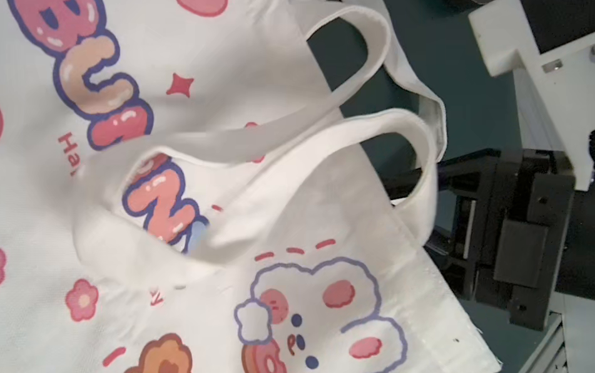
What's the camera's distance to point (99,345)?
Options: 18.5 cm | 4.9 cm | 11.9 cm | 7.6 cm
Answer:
18.5 cm
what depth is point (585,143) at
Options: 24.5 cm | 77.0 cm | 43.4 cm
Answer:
24.5 cm
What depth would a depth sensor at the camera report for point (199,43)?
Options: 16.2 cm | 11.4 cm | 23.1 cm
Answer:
23.1 cm
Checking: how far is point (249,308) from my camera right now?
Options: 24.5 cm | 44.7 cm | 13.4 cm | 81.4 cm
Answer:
24.5 cm
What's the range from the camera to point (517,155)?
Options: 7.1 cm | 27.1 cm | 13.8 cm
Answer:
27.1 cm
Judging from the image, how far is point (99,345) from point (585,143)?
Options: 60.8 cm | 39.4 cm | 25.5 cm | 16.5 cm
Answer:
25.5 cm
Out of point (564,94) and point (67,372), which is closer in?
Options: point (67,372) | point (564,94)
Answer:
point (67,372)
